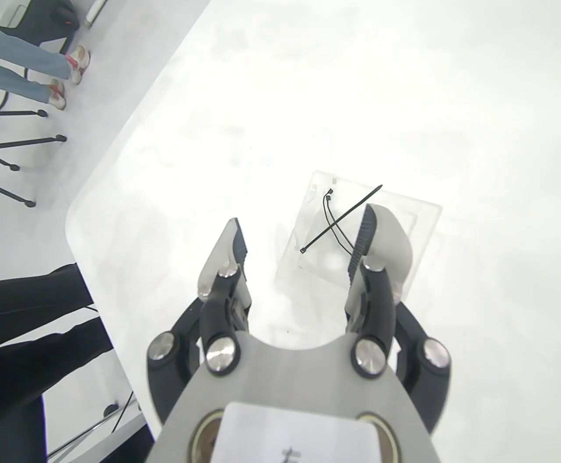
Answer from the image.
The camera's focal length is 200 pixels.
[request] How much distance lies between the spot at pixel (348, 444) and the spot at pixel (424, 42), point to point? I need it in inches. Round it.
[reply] It's about 11 in.
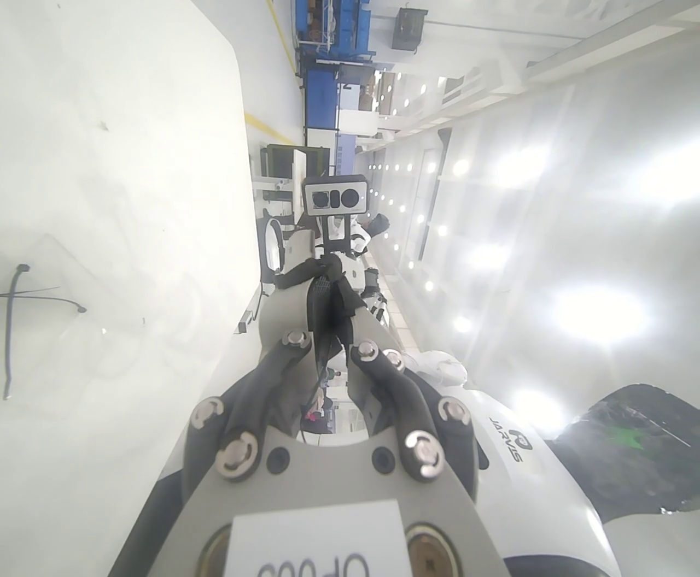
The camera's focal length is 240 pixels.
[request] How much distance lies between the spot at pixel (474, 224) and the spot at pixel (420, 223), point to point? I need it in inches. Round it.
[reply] It's about 62 in.
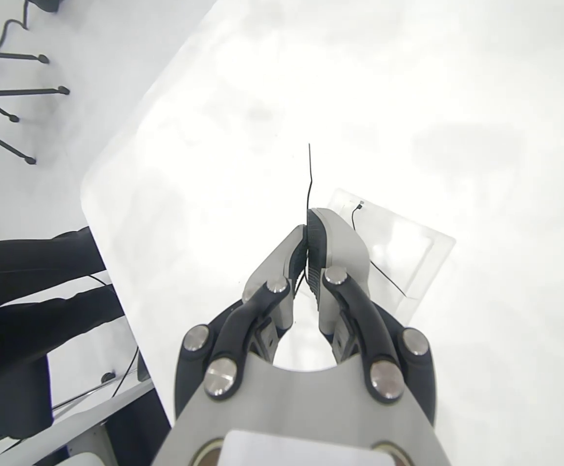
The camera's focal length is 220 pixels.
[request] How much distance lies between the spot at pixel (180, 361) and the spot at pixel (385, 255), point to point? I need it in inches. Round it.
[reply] It's about 7 in.
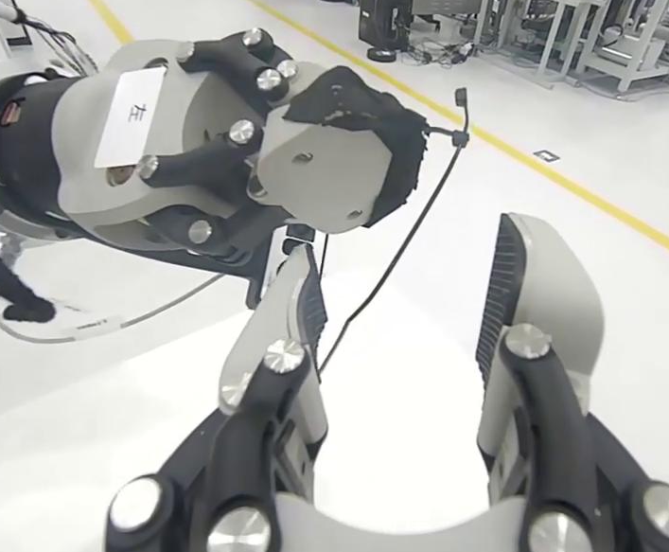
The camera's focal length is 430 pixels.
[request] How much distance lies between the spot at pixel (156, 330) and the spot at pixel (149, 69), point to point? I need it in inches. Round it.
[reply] It's about 51 in.
